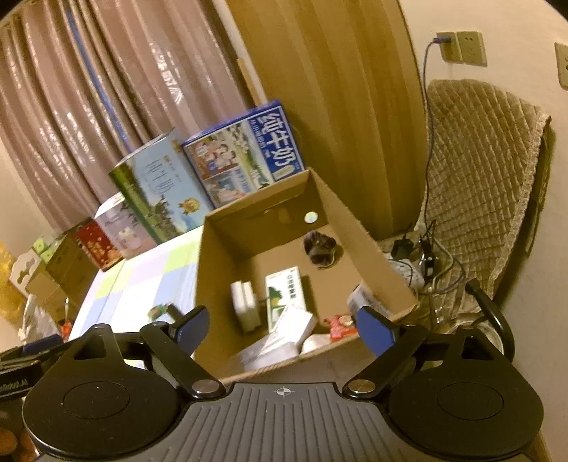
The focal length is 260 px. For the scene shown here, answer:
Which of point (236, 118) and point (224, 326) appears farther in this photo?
point (236, 118)

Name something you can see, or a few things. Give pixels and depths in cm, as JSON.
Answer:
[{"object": "open brown cardboard box", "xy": [227, 263], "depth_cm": 48.9}, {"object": "green-and-white medicine packet", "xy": [285, 288], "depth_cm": 41.1}, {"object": "dark rolled sock", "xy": [319, 246], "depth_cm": 45.2}]

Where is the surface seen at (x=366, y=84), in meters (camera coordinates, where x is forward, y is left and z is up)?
(0.673, -0.253, 0.490)

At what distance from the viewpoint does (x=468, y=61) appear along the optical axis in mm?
425

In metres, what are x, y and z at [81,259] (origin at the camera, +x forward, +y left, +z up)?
(1.297, 1.250, -0.086)

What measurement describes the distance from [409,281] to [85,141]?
1914 mm

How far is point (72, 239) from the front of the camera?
127.9cm

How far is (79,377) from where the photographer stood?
4.7 centimetres

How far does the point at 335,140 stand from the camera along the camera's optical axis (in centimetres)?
77.0

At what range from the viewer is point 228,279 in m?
0.456

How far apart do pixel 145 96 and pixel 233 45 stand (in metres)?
0.588

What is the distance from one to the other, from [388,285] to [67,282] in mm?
1544

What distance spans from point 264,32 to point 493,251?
0.841 meters

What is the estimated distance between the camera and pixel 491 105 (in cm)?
39.6

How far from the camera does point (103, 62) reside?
101.1cm

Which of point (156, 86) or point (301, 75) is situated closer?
point (301, 75)

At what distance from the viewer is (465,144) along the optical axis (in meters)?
0.542

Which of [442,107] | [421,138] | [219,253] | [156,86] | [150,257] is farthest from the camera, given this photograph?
[156,86]
